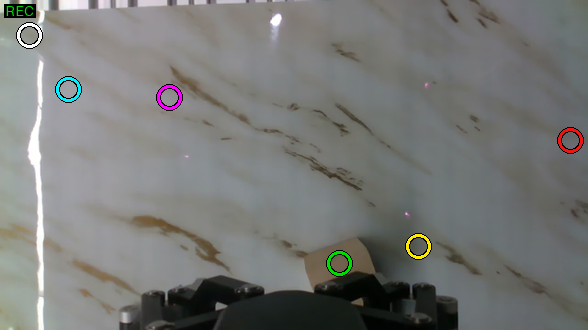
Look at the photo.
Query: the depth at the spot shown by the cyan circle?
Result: 40.2 centimeters
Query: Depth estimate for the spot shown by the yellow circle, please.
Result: 40.8 centimeters
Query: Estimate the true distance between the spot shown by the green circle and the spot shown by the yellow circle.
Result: 10.3 centimeters
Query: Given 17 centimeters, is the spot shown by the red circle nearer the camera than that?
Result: No
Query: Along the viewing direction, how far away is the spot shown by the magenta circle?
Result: 40.3 centimeters
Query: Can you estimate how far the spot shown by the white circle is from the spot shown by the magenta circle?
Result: 14.6 centimeters
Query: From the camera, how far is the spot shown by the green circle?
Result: 34.8 centimeters
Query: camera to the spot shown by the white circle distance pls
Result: 40.0 centimeters
